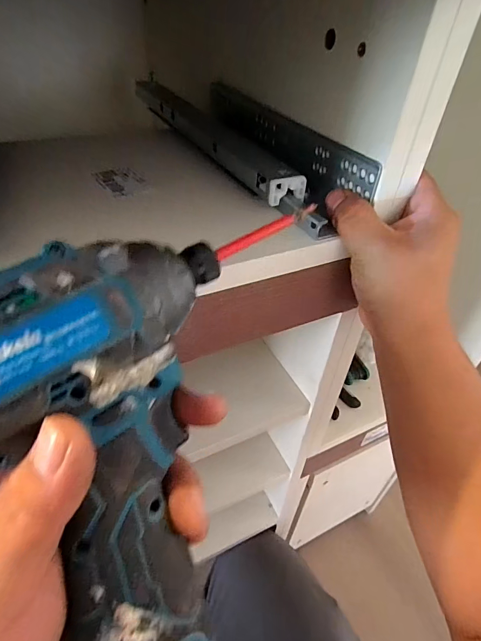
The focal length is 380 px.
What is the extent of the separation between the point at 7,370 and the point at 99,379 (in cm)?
2.8

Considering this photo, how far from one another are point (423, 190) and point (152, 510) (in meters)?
0.260

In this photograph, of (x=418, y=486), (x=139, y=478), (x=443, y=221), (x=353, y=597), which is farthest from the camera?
(x=353, y=597)

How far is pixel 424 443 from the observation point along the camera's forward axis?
27.3 centimetres

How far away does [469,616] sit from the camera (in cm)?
26.6

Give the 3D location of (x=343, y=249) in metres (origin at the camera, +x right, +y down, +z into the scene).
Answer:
(0.074, -0.051, 0.269)

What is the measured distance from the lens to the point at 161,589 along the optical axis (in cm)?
14.2

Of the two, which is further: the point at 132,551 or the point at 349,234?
the point at 349,234

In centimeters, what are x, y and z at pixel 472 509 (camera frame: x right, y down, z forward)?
(16.0, 13.0, 25.9)

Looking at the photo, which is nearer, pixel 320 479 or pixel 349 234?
pixel 349 234

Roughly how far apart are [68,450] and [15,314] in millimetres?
47

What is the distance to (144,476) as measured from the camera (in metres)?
0.149

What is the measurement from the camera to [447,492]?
268mm

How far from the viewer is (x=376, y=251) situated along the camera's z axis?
25.4 centimetres

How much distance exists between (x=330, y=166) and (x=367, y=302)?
0.108 metres

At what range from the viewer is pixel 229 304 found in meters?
0.261

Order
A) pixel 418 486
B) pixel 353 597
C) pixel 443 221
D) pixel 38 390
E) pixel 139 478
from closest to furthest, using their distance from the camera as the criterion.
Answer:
pixel 38 390, pixel 139 478, pixel 443 221, pixel 418 486, pixel 353 597

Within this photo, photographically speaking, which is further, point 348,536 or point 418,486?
point 348,536

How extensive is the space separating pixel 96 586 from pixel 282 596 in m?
0.511

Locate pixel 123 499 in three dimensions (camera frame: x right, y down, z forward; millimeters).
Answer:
(-45, 69, 145)

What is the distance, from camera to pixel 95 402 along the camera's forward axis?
140 millimetres

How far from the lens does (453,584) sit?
0.900 ft

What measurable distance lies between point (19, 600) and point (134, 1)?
722 millimetres
